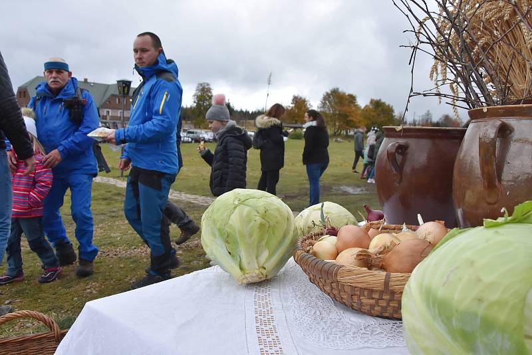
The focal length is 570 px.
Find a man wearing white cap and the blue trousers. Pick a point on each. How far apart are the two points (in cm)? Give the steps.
Man wearing white cap: at (66, 159), depth ≈ 473.9 cm
Blue trousers: at (150, 215), depth ≈ 432.5 cm
Offset in the image plane ≈ 89.3 cm
Depth offset = 473.9 − 432.5 = 41.4 cm
Straight-line distance = √(offset in the image plane² + depth offset²) = √(89.3² + 41.4²) = 98.4 cm
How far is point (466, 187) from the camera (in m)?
2.17
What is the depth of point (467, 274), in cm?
158.8
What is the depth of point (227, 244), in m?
2.22
